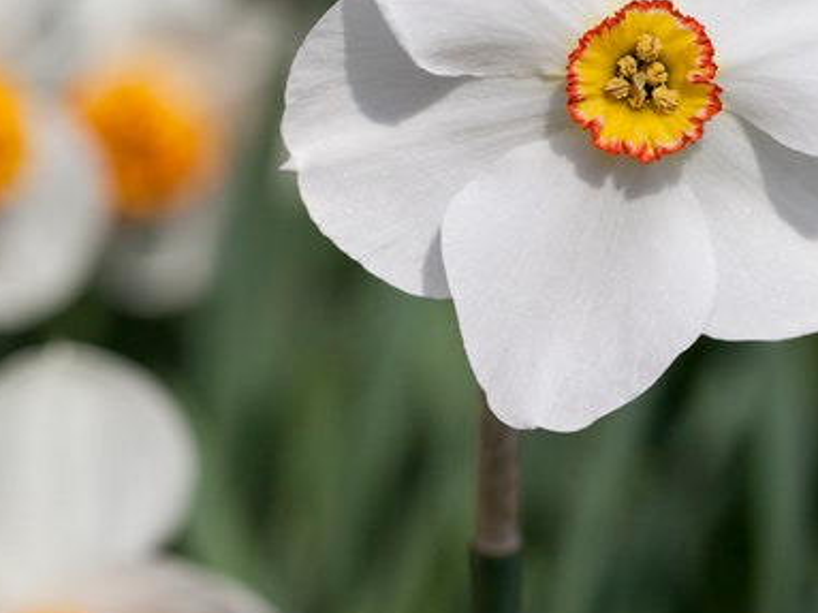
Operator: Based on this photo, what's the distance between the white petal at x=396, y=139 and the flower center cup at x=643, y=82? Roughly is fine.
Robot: 1 inch.
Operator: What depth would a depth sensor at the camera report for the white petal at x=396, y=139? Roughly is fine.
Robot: 12 inches.
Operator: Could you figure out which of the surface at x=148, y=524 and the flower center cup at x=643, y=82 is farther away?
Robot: The surface at x=148, y=524.
